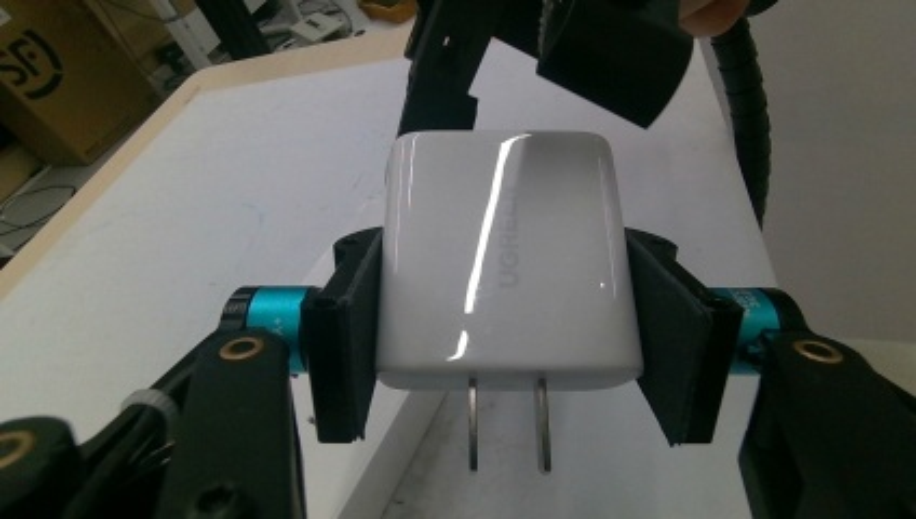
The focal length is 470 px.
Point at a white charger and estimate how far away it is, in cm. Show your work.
Pixel: (506, 312)
Edge pixels: (381, 300), (631, 300)
Size in the image = 631 - 381 = 250 px
Actual size ≈ 4.2 cm
Distance from the camera = focal length · actual size / size in the image = 470 · 4.2 / 250 = 7.9 cm
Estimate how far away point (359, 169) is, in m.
0.344
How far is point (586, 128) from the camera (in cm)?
30.9
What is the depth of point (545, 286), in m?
0.077
